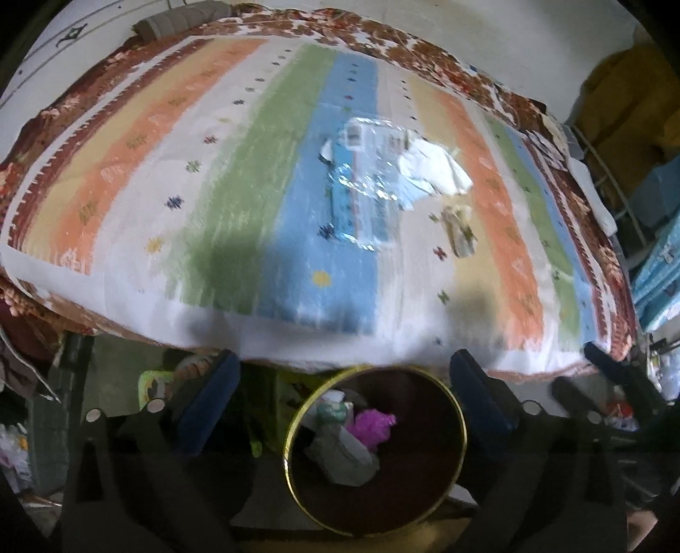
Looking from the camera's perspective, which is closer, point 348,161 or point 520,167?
point 348,161

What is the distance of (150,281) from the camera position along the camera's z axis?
0.714 feet

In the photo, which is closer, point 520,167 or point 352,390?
point 352,390

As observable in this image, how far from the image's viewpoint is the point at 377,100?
0.471 meters

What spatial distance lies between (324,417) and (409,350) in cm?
29.1

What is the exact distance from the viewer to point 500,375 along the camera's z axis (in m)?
0.365

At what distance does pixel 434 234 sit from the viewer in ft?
1.103

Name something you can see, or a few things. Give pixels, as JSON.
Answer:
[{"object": "bin", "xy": [461, 419]}, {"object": "clear wrapper", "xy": [366, 187]}]

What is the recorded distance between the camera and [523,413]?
0.061 meters

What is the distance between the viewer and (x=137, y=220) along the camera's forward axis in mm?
228

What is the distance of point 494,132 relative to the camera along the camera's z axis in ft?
2.101

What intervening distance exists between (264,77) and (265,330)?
1.699 feet

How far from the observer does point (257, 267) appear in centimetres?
25.3

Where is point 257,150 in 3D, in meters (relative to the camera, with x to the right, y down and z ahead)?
(-0.119, -0.181, 0.316)

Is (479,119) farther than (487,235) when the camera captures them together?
Yes

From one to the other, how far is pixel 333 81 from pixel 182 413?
0.635 meters

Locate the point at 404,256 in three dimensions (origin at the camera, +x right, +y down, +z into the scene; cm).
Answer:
(7.2, -3.0, 30.5)

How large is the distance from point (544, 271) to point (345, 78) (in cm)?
61.6
